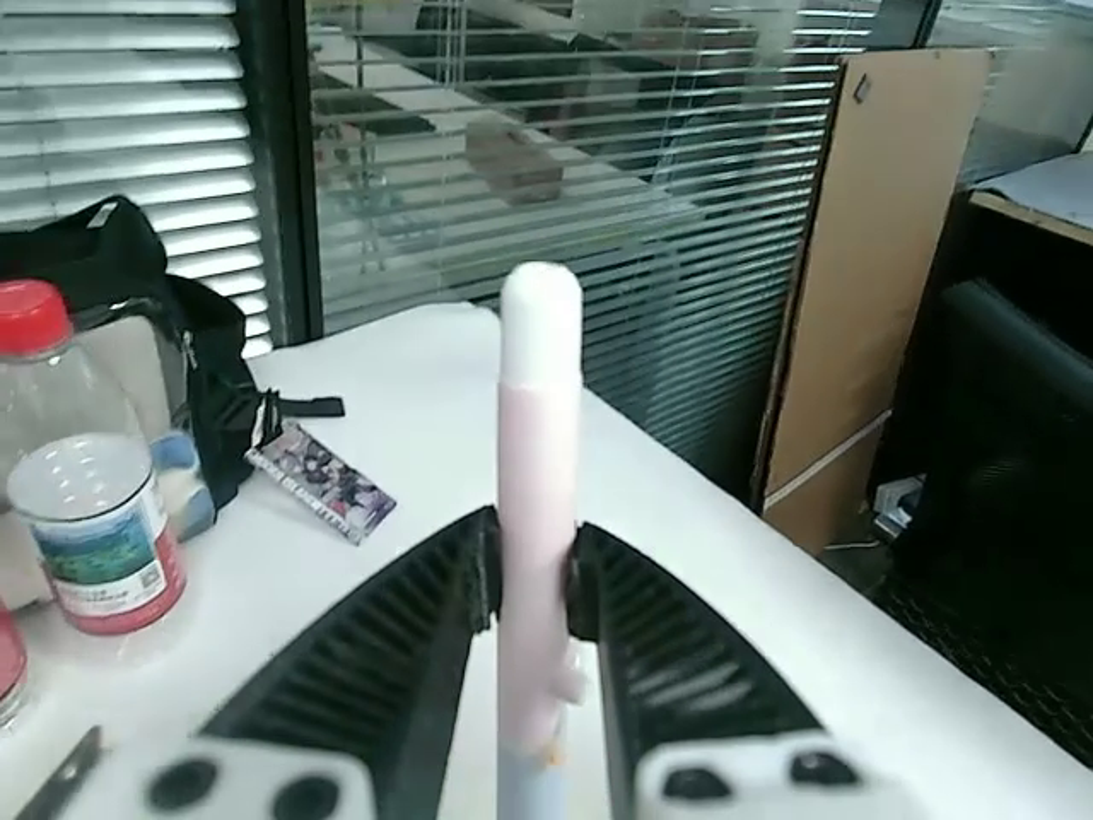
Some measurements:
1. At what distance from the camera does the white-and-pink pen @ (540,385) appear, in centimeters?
12.2 centimeters
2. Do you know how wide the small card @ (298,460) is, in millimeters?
38 millimeters
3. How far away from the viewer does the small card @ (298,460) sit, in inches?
20.9 inches
